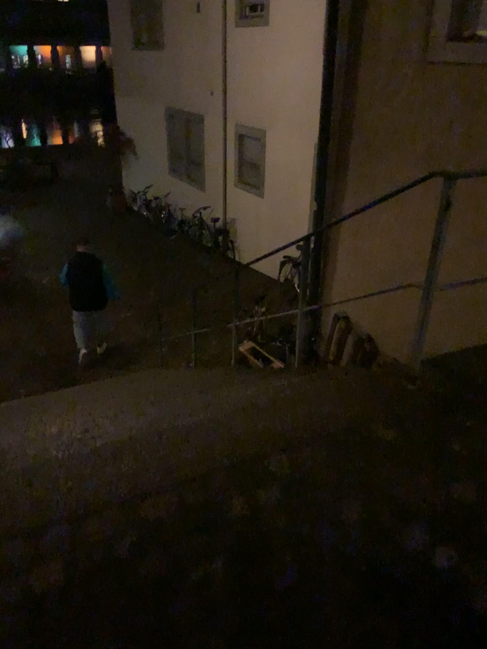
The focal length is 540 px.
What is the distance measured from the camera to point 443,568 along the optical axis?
147cm

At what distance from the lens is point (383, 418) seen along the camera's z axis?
6.86 ft

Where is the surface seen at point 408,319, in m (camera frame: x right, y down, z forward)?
(1.32, 0.02, 4.27)

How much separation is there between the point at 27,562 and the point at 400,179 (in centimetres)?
358

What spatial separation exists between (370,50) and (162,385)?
2974mm

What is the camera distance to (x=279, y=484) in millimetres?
1755

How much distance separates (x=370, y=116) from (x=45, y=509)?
374 centimetres

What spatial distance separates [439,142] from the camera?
3.68 meters

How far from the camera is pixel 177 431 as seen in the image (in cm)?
199

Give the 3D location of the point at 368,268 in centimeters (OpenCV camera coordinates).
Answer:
(109, -42, 465)

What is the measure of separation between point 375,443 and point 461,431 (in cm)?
34

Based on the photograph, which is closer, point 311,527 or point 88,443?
point 311,527

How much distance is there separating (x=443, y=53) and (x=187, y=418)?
9.80 ft

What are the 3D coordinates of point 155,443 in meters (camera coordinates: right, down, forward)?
(-0.31, 0.45, 1.92)

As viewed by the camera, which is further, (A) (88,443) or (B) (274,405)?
(B) (274,405)

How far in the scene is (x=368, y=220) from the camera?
4.51 metres

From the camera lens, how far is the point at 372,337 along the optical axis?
4.75 meters

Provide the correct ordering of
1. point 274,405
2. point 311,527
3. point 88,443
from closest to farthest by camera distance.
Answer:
point 311,527 → point 88,443 → point 274,405

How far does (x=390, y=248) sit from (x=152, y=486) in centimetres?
320

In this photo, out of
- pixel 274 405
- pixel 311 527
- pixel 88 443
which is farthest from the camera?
pixel 274 405

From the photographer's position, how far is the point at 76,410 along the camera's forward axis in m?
3.67

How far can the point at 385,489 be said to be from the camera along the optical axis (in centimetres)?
174
